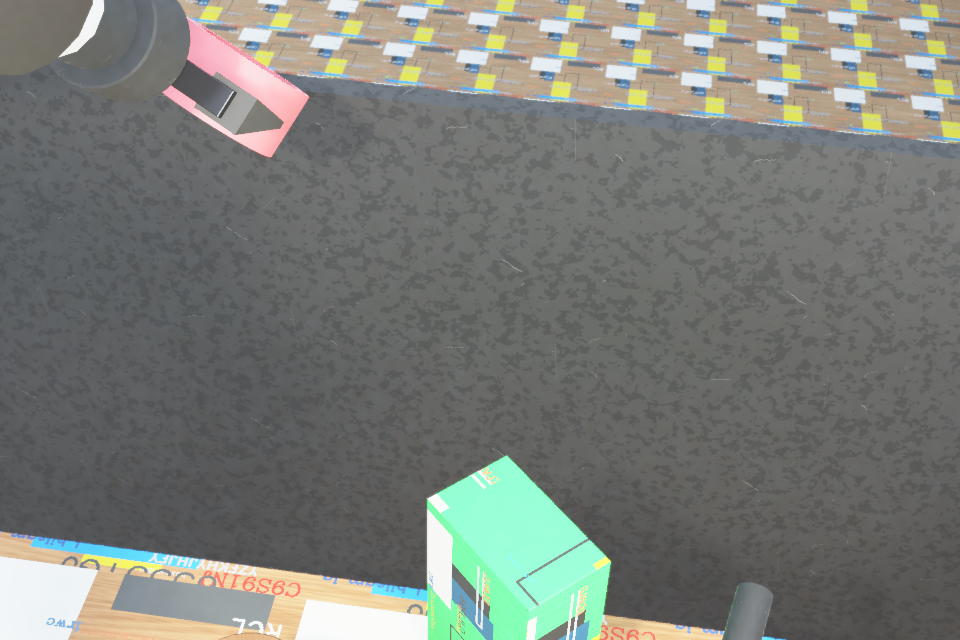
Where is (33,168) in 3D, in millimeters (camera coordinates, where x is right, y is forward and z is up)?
(-369, 1129, 125)

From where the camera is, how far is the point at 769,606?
0.81 m

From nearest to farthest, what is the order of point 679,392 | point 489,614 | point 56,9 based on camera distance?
point 56,9 → point 489,614 → point 679,392

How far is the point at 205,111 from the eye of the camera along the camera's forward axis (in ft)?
2.52

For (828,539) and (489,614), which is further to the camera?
(828,539)

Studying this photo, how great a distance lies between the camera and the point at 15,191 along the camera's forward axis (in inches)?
45.25

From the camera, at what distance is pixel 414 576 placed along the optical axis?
1.43m

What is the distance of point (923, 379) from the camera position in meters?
1.14

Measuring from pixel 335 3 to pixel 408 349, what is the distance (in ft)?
6.04

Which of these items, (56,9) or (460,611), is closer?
(56,9)

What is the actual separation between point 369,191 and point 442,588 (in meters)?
0.36

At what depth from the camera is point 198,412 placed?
1.31 m

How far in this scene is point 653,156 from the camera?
1030mm

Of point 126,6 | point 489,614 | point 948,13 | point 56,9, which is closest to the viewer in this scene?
point 56,9

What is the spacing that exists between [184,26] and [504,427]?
1.955 ft

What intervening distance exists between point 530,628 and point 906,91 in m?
2.18

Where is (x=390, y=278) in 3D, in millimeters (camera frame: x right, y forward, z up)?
(-76, 1153, 35)

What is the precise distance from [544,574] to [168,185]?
51.2cm

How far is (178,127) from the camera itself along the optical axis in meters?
1.08

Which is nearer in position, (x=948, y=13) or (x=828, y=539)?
(x=828, y=539)

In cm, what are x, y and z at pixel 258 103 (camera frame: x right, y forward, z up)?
(-12.5, 77.1, 12.2)

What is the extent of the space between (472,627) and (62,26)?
44.2 centimetres

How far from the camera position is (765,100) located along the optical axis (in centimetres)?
266.5
